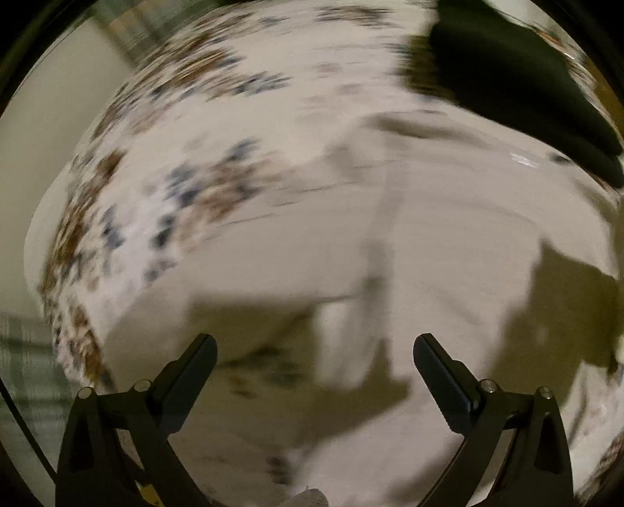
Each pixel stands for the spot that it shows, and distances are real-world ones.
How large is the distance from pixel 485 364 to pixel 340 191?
6.55 inches

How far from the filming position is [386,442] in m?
0.124

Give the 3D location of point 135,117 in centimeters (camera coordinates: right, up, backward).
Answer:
(-34.4, 28.6, -30.5)

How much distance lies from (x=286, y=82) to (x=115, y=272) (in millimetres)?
309

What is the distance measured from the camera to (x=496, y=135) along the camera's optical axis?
15.6cm

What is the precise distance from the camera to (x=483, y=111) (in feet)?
0.533

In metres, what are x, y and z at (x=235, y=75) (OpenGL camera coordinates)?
(-0.112, 0.278, -0.259)

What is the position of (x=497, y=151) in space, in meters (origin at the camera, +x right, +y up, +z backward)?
(0.171, 0.103, -0.152)

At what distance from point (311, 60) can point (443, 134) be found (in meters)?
0.208

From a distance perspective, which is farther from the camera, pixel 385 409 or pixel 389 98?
pixel 389 98

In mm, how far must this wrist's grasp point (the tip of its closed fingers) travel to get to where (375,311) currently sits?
46

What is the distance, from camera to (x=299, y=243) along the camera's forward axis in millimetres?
170

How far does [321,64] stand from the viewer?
9.02 inches

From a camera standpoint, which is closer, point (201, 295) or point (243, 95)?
point (201, 295)

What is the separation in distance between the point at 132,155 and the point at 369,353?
16.00 inches

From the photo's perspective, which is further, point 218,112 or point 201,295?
point 218,112

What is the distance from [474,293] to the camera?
135mm

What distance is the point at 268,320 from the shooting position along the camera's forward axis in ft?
0.534

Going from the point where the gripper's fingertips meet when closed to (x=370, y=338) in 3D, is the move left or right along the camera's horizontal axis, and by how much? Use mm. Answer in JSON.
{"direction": "right", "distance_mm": 38}

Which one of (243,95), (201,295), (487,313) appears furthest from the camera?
(243,95)

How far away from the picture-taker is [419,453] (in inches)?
4.57

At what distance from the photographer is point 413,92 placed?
0.623ft

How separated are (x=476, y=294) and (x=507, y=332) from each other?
41 mm

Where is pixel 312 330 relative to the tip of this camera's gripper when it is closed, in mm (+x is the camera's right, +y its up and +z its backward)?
(1, -10, -25)

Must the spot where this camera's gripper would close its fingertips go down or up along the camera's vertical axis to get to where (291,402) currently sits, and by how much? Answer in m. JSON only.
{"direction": "down", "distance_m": 0.063}

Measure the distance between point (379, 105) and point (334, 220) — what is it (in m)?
0.138

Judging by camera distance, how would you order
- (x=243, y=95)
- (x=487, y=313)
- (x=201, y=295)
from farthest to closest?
1. (x=243, y=95)
2. (x=201, y=295)
3. (x=487, y=313)
